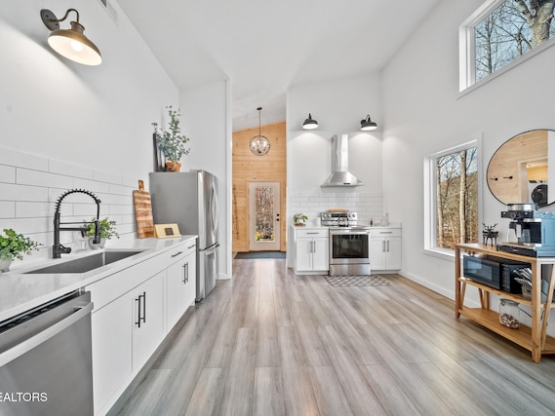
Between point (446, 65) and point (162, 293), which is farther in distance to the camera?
point (446, 65)

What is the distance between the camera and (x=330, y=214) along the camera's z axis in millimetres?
5119

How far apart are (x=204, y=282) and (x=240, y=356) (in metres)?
1.44

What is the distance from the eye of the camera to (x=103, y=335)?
1.34 m

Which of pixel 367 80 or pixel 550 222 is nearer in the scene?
pixel 550 222

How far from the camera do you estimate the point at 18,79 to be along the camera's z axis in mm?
1499

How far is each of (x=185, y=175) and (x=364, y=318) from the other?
102 inches

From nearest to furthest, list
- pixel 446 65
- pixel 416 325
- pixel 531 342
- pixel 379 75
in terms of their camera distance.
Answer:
pixel 531 342 < pixel 416 325 < pixel 446 65 < pixel 379 75

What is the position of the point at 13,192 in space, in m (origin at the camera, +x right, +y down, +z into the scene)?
(-1.45, -0.09, 1.45)

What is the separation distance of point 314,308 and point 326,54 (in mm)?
3775

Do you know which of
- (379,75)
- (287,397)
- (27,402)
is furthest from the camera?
(379,75)

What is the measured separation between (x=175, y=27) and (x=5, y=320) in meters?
3.23

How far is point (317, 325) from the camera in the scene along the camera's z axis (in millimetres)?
2657

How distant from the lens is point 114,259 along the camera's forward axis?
2.07 meters

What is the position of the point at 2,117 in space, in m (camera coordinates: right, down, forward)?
(-1.47, -0.48, 1.41)

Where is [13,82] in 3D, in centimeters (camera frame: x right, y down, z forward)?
(-147, -70, 147)

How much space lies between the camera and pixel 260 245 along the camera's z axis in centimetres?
760

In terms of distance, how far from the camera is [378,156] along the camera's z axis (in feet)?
17.4

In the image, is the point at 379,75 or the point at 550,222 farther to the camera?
the point at 379,75

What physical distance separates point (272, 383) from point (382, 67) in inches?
217

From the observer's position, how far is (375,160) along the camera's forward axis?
5305 mm

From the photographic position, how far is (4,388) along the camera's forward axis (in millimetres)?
780

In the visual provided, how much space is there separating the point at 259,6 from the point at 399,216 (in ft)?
12.3
